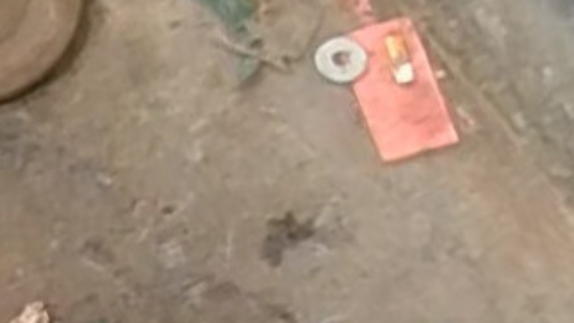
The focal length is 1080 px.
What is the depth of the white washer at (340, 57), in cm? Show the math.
Endpoints: (314, 60), (367, 60)
Physical size ≈ 3.2 cm
Apparent size = 367 − 314 = 53 px
Distance from the camera = focal length × physical size / apparent size = 1080 × 3.2 / 53 = 65.2 cm
